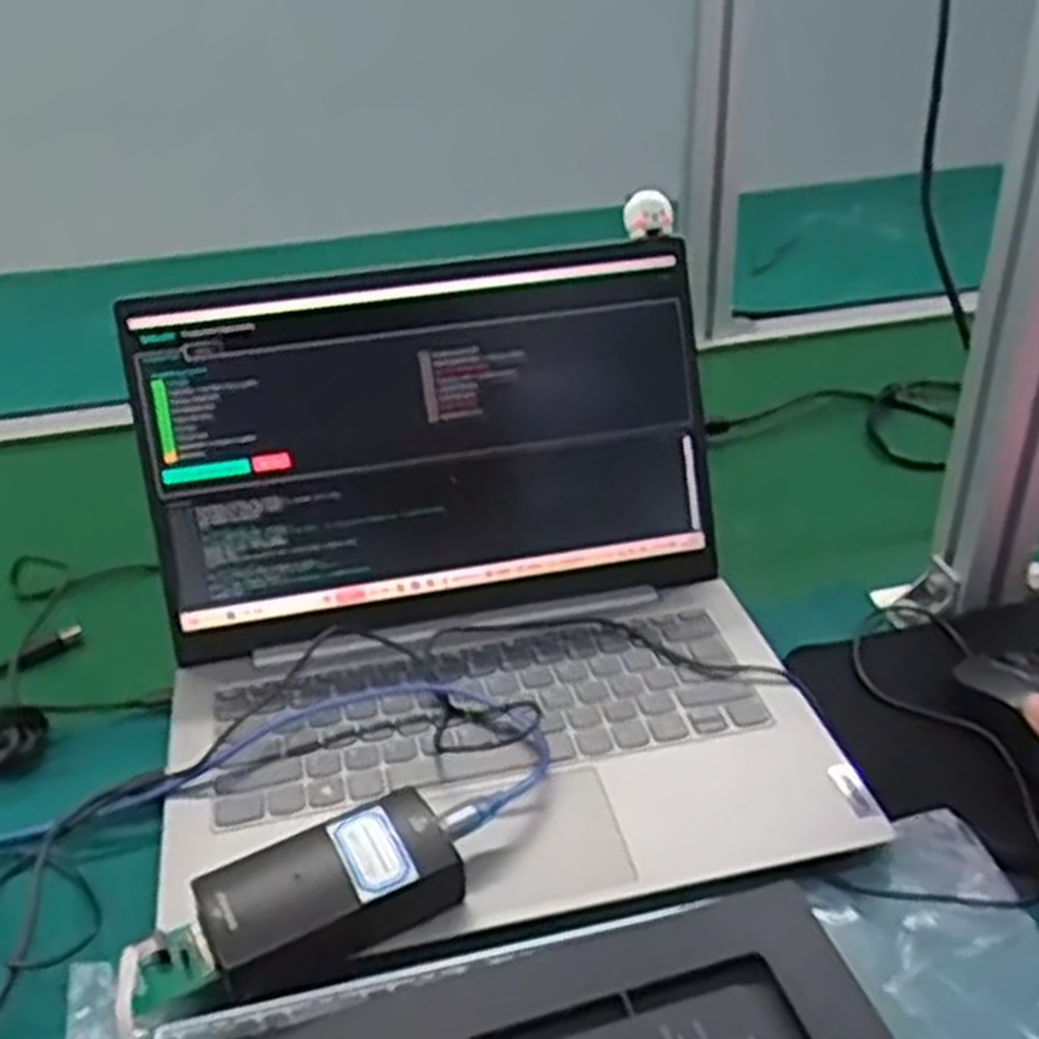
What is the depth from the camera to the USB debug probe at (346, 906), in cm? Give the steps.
Edge pixels: (209, 950), (454, 844)
Actual size across the line of sight: about 11.1 cm
Size in pixels = sqrt((454 - 209)^2 + (950 - 844)^2) = 267 px
Focal length: about 1110 px
Depth = focal length * actual size / size in pixels = 1110 * 11.1 / 267 = 46.1 cm
